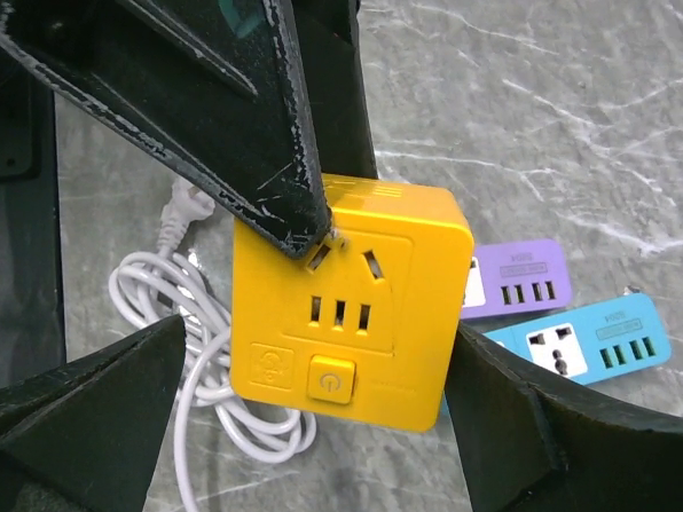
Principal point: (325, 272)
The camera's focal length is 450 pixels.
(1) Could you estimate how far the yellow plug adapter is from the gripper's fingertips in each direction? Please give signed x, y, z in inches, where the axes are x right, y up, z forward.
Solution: (0.4, 0.1, -1.4)
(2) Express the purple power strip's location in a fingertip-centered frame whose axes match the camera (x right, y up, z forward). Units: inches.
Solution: (5.3, 0.6, 6.1)
